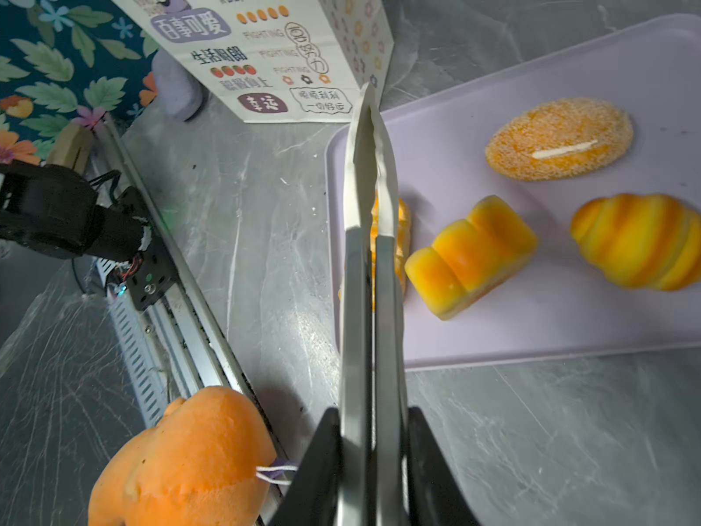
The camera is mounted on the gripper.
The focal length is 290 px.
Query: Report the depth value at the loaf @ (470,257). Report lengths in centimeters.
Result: 20.7cm.
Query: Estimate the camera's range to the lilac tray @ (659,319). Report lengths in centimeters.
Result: 21.0cm.
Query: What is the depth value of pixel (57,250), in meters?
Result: 0.359m.
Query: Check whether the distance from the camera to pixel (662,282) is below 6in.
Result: No.
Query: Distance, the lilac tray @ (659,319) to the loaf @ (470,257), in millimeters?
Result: 157mm.
